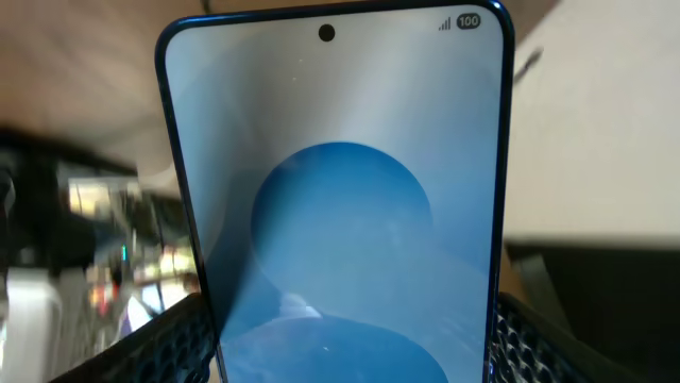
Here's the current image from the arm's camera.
Where's the phone at <336, 102> relative to you, gripper frame, all three ways? Tell me briefly.

Estimate: 0.0 centimetres left, 5.7 centimetres up and 0.3 centimetres forward.

